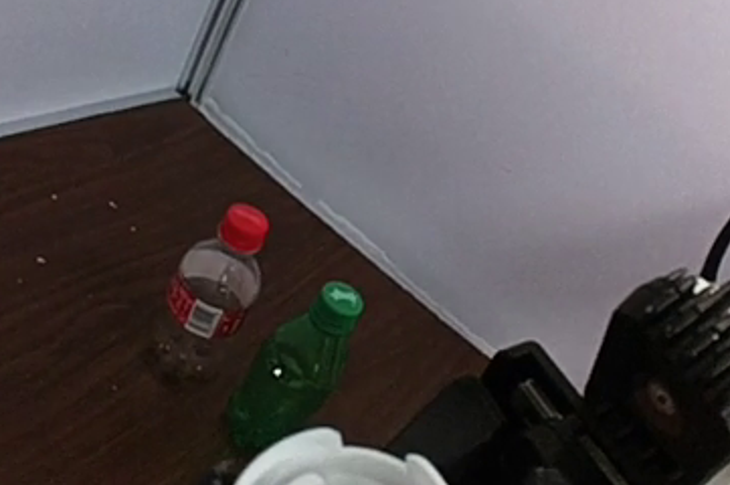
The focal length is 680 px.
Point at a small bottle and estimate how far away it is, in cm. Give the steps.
Pixel: (211, 292)
Edges: (177, 275), (246, 314)
Size in pixels = √((246 - 177)² + (314 - 275)²) = 79 px
True size ≈ 5.6 cm
Distance = focal length × true size / size in pixels = 680 × 5.6 / 79 = 48.2 cm
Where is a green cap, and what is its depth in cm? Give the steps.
Pixel: (338, 310)
Edges: (323, 332), (351, 285)
Size in pixels = √((351 - 323)² + (332 - 285)²) = 55 px
True size ≈ 3.5 cm
Distance = focal length × true size / size in pixels = 680 × 3.5 / 55 = 43.3 cm
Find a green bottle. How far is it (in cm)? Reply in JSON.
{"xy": [298, 366], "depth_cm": 43.3}
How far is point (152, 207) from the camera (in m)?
0.65
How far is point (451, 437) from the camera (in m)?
0.16
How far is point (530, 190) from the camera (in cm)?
71.1
